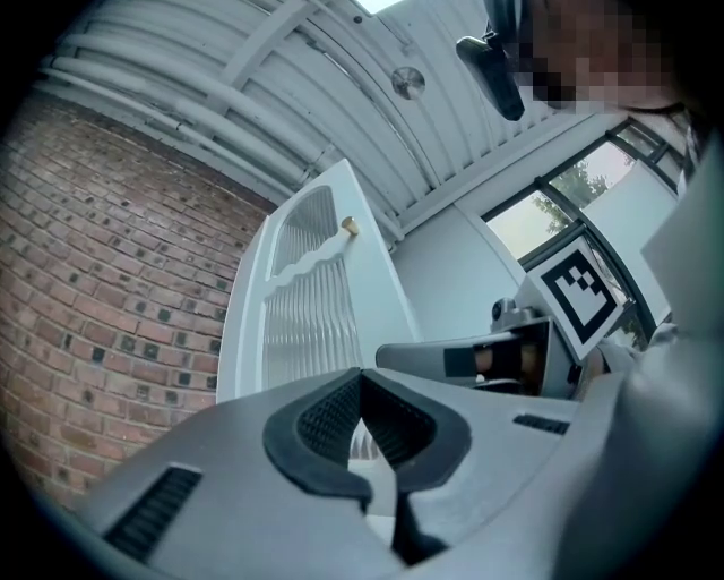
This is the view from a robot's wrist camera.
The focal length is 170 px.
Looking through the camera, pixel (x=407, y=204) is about 67 inches away.
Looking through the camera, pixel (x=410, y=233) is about 70 inches away.
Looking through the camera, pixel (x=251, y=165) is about 30 inches away.
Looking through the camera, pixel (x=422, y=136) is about 43 inches away.
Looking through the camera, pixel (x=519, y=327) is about 3 inches away.
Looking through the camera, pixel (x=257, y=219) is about 34 inches away.
